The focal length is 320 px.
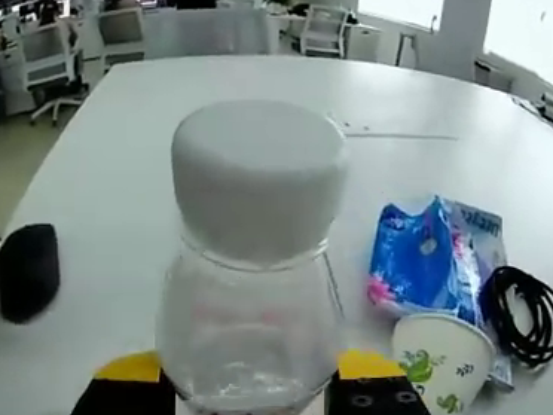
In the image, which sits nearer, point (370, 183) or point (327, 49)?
point (370, 183)

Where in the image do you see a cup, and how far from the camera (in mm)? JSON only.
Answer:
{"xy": [443, 362], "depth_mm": 132}

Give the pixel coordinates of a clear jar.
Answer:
(251, 284)

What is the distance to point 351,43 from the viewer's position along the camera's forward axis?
3023 mm

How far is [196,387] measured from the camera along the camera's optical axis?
0.074 metres

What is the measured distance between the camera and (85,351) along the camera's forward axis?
170 millimetres

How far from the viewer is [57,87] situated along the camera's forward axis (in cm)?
219.5

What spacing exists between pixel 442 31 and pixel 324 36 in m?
1.283

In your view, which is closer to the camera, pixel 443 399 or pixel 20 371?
pixel 443 399

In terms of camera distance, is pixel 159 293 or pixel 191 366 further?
pixel 159 293

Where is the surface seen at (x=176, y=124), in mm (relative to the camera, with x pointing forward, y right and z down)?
(456, -153, -130)

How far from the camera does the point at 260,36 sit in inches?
37.95

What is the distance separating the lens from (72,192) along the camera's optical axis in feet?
0.996

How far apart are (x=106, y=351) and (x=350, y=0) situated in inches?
198.97

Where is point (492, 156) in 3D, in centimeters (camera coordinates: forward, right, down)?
(50.5, 42.7, -10.0)

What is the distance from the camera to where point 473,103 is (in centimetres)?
83.6

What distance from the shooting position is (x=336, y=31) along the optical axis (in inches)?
117.13

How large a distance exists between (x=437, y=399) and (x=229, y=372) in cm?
11.5

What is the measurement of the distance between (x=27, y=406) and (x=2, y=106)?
3.478 m
